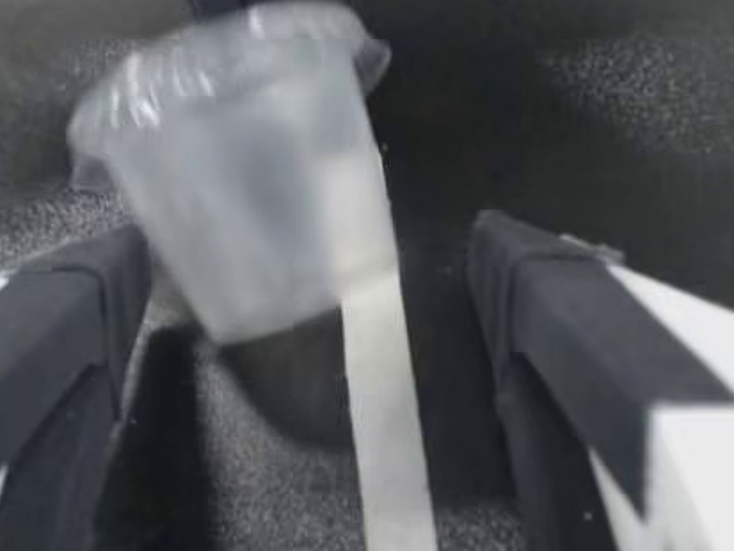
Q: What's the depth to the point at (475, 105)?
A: approximately 17.3 cm
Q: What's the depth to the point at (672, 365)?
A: approximately 7.9 cm
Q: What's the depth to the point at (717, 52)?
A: approximately 17.4 cm
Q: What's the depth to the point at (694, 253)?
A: approximately 15.8 cm
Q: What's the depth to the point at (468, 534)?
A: approximately 14.1 cm
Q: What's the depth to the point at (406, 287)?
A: approximately 15.9 cm
